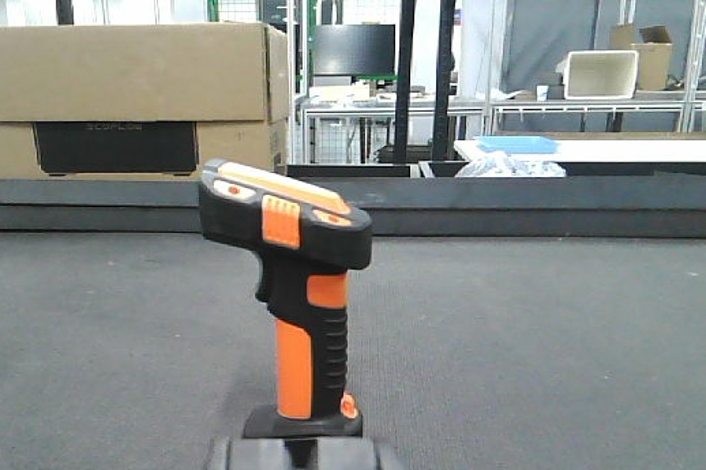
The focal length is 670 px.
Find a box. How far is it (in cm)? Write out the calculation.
Location: (79, 101)
Endpoints: (115, 26), (118, 177)
Span in pixels = sqrt((118 - 115)^2 + (177 - 26)^2) = 151 px
Actual span ≈ 21.4 cm
Distance from the camera = focal length * actual span / span in pixels = 670 * 21.4 / 151 = 95.0 cm
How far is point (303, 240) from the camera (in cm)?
36.7
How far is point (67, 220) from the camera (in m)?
1.043
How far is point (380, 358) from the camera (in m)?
0.576
